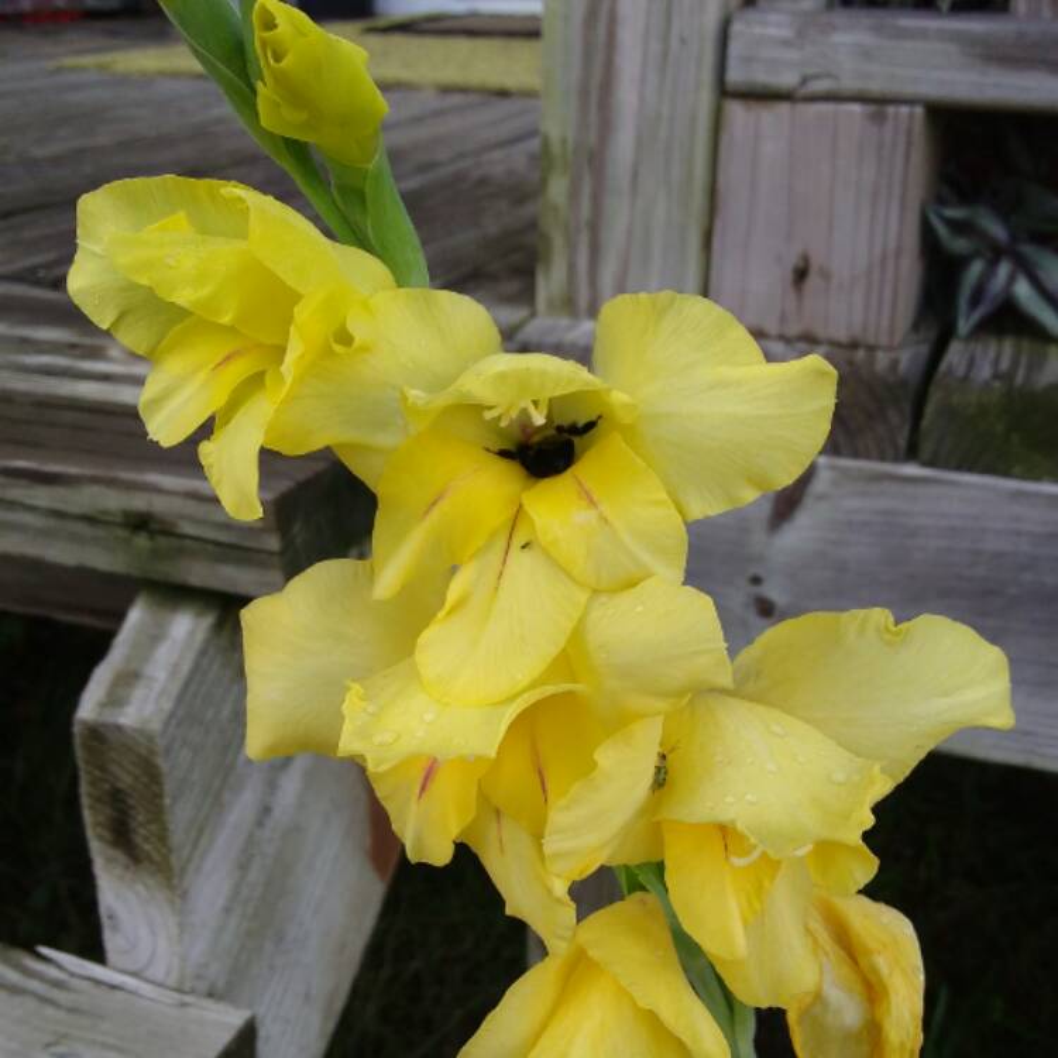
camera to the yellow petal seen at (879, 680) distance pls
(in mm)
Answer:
Approximately 453 millimetres.
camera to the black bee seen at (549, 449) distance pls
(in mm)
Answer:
Approximately 453 millimetres.
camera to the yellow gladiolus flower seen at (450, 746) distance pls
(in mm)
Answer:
Approximately 406 millimetres.
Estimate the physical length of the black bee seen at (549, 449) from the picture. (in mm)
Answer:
around 23 millimetres
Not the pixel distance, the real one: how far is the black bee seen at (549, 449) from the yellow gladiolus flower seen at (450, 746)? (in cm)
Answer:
It comes to 8 centimetres.
